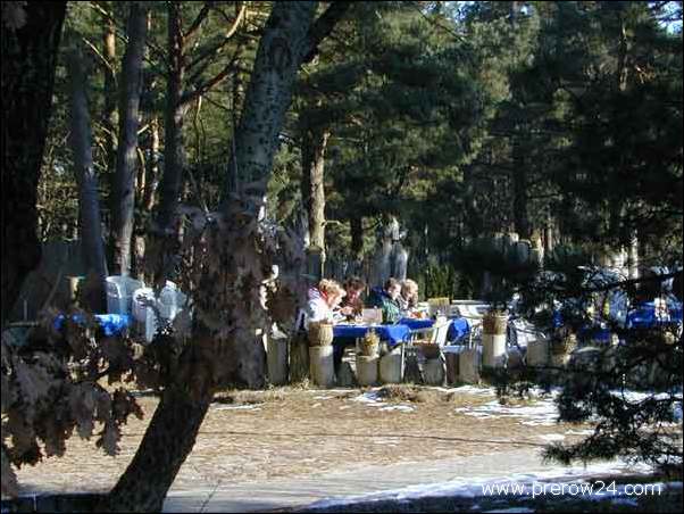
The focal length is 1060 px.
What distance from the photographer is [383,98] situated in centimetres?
1958

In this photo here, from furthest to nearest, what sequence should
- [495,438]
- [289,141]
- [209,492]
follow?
[289,141] → [495,438] → [209,492]

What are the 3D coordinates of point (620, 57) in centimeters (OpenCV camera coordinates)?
(194, -139, 738)

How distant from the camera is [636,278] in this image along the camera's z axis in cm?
705

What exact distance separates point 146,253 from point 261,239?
0.85 meters

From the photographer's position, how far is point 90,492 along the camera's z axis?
23.7ft

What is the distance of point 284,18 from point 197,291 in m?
1.68

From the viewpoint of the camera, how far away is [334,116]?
74.9ft

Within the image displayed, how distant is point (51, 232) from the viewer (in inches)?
1550

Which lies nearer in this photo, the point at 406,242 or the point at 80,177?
the point at 80,177

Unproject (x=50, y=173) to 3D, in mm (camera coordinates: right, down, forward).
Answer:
(-9581, -2746, 34812)

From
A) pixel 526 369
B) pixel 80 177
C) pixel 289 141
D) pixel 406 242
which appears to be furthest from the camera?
pixel 406 242

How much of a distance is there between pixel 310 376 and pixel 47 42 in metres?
9.19

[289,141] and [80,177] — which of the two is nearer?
[80,177]

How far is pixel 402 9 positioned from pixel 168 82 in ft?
38.1

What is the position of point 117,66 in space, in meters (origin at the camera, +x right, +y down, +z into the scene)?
(-5.62, -4.76, 26.50)

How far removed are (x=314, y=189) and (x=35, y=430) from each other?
77.1ft

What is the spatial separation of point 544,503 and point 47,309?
3.25 metres

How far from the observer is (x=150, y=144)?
109 feet

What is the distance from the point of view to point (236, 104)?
20.4m

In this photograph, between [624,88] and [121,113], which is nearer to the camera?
[624,88]

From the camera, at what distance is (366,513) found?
6.35 m

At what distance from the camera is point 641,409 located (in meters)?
6.71
